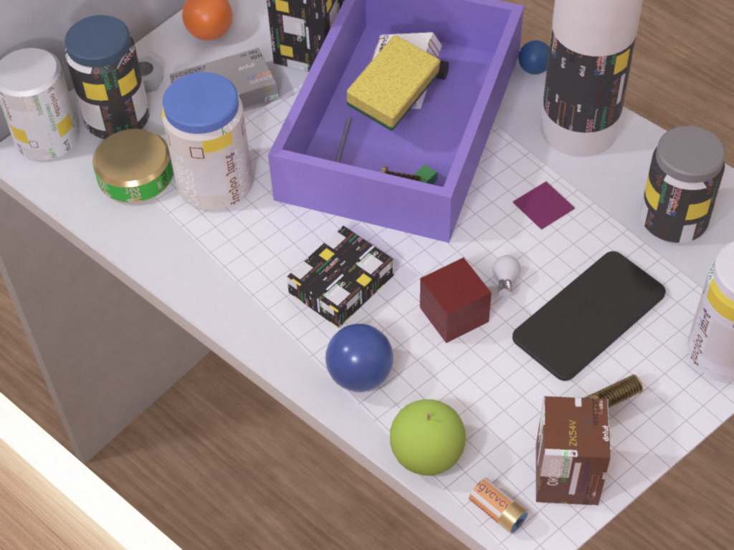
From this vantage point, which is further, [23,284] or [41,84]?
[23,284]

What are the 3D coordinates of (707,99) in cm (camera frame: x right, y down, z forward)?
(64.6, -33.3, 252.4)

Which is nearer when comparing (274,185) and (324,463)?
(274,185)

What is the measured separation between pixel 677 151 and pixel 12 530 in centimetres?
73.9

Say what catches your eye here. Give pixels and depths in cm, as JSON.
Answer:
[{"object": "bulb", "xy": [506, 273], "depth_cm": 136.0}, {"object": "jar", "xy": [106, 75], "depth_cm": 143.0}]

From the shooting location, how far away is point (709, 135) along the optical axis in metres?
1.349

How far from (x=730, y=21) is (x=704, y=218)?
4.577 feet

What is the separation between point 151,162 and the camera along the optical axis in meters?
1.447

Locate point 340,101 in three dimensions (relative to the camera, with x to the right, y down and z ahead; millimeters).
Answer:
(-31, -201, 1539)

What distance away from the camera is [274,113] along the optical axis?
1535 millimetres

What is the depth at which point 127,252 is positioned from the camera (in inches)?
55.93

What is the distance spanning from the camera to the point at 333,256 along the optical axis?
1371mm

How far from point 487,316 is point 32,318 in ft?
2.348

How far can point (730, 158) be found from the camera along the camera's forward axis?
243.5 cm

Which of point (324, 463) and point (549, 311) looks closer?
point (549, 311)

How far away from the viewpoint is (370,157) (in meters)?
1.487

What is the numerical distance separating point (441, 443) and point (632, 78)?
60.00 inches

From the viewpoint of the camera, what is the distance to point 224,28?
158.6 centimetres
